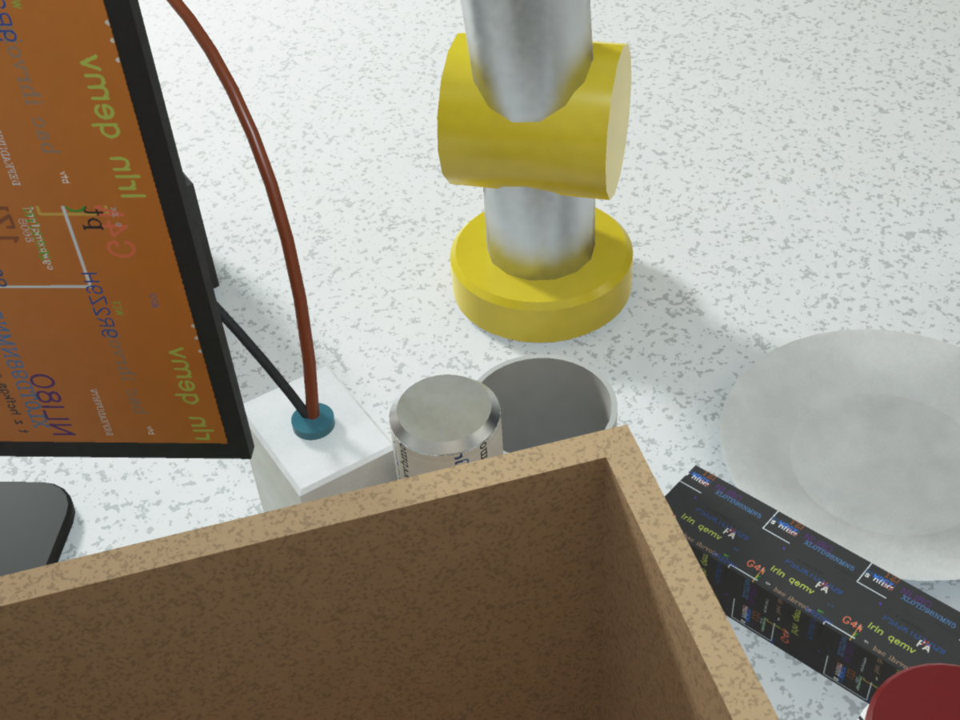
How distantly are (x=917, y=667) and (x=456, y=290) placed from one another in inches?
16.96

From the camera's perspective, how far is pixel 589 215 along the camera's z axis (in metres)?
0.794

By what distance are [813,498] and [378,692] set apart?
31.0cm

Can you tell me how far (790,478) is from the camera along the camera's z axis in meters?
0.711

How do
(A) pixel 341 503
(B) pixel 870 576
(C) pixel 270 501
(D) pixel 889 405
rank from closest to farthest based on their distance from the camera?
(A) pixel 341 503, (B) pixel 870 576, (C) pixel 270 501, (D) pixel 889 405

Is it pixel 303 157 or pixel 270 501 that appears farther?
pixel 303 157

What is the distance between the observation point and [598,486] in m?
0.452

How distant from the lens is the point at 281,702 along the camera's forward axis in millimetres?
486

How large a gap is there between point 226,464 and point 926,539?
0.404 metres

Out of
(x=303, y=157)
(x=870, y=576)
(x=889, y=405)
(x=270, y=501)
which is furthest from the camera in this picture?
(x=303, y=157)

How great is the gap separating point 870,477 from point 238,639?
0.405 meters

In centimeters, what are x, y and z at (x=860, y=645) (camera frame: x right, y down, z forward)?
(18.0, 13.5, 58.8)

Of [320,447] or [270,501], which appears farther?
[270,501]

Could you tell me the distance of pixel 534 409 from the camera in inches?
27.90

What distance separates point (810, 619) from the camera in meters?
0.603

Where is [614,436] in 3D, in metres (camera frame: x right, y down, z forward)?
(0.049, 0.028, 0.449)

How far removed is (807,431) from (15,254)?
458 millimetres

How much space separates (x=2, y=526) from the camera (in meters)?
0.711

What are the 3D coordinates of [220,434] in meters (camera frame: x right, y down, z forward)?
(-0.118, 0.034, 0.567)

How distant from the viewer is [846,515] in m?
0.691

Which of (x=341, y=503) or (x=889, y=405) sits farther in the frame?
(x=889, y=405)

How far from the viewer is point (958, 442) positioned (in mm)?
726

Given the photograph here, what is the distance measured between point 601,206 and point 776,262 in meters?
0.138
